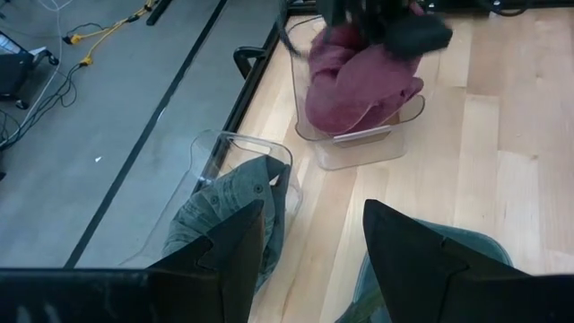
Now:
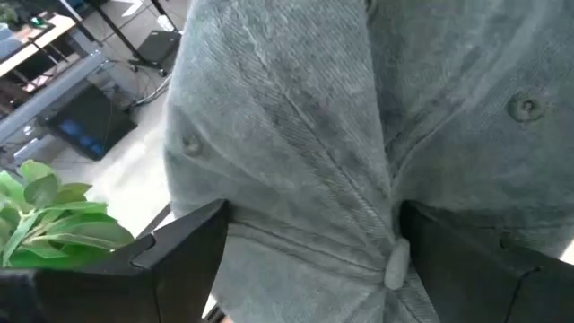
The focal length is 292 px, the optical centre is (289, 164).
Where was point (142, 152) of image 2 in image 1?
[19, 203]
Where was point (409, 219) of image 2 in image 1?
on the gripper
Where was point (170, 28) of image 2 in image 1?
[15, 49]
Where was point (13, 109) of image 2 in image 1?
out of view
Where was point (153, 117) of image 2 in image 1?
[23, 158]
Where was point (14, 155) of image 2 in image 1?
out of view
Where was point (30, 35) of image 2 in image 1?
out of view
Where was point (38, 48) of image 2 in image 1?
out of view
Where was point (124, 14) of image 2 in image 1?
out of view
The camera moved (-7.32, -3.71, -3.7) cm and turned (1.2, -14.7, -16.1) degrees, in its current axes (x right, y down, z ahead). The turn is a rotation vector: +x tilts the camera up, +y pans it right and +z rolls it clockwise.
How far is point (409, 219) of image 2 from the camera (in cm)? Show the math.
Same point in image 1: it moves with the camera, so can't triangulate
Estimated depth ≈ 9.9 cm
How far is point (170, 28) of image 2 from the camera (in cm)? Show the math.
Same point in image 1: (15, 49)
Lens distortion: small
With the camera's turn undone = (15, 49) rotated by (-1.2, 14.7, 16.1) degrees = (164, 23)
Parallax in x = 164 - 170 = -6 px, too small to triangulate
Estimated depth ≈ 301.5 cm
